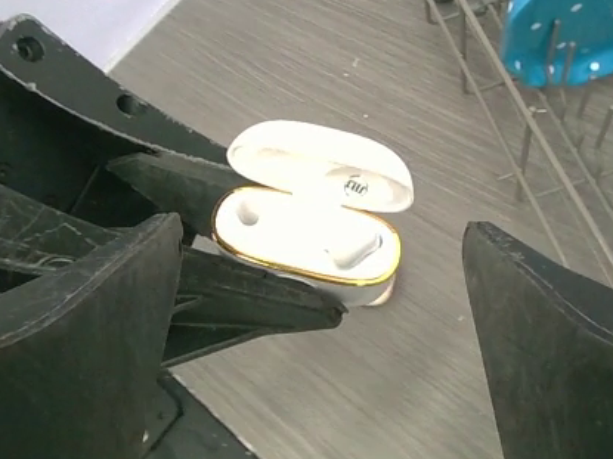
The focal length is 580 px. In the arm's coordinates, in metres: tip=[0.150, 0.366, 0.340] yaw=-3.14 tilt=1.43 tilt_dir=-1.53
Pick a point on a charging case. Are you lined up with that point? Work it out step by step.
Charging case: at (306, 226)
Going straight down, the gripper lands at: (323, 243)
Error right in the picture ~ -0.004 m
Error up in the picture ~ 0.005 m
Picture right, in the arm's axes = (cos(yaw), sin(yaw)) = (cos(-3.14), sin(-3.14)) = (-1.000, -0.002)
Picture up, in the arm's axes = (-sin(yaw), cos(yaw)) = (0.002, -1.000)
Move = error right * picture right + error up * picture up = -0.004 * (-1.000, -0.002) + 0.005 * (0.002, -1.000) = (0.004, -0.005) m
Target = tip + move = (0.150, 0.366) + (0.004, -0.005) = (0.154, 0.361) m
Distance to move = sqrt(0.004**2 + (-0.005)**2) = 0.006 m
Lined up (within 0.02 m)? 0.006 < 0.02, so yes
